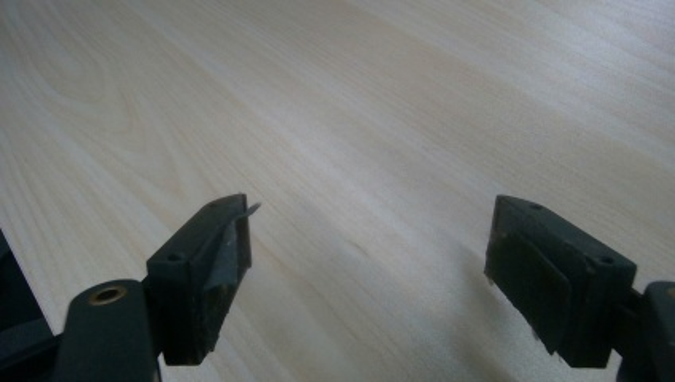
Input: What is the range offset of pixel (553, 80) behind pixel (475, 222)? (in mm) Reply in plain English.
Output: I'd say 23 mm.
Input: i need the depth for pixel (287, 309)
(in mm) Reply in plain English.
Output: Depth: 118 mm.
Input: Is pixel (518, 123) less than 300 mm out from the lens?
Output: Yes
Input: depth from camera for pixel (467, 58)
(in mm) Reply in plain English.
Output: About 159 mm.
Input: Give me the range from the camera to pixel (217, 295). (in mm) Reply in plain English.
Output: It's roughly 75 mm from the lens.
